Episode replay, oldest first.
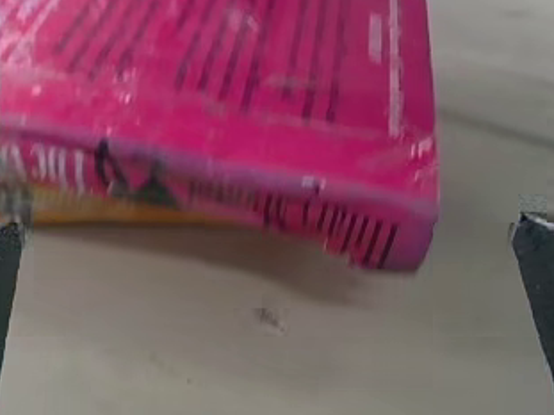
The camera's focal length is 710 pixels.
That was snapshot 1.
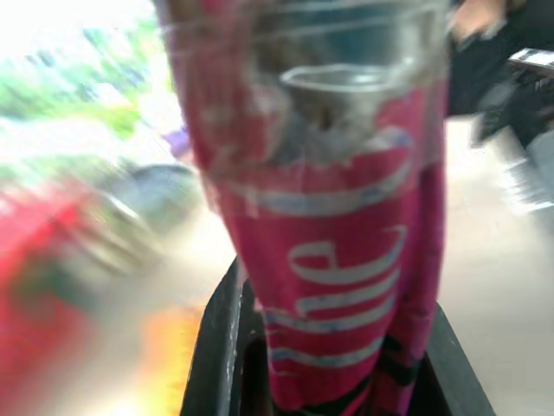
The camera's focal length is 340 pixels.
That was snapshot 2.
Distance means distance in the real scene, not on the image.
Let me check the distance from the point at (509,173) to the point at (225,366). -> About 52.3 cm, straight-line.
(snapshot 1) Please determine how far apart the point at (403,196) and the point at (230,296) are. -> They're about 5.6 cm apart.
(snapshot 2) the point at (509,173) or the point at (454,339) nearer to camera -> That would be the point at (454,339).
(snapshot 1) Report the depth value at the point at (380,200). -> Around 17.1 cm.
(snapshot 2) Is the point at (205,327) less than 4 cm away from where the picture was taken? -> no
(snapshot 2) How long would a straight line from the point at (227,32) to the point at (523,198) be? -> Close to 47.7 cm.
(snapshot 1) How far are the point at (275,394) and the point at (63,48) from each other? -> approx 11.3 cm
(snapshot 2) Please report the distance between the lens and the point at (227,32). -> Roughly 6.1 cm from the viewpoint.
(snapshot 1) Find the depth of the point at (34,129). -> The point at (34,129) sits about 16.9 cm away.
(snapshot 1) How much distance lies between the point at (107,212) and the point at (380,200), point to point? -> Estimated: 8.2 cm.
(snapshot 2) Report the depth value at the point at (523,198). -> Close to 41.9 cm.
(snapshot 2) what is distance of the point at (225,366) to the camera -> About 5.8 cm.
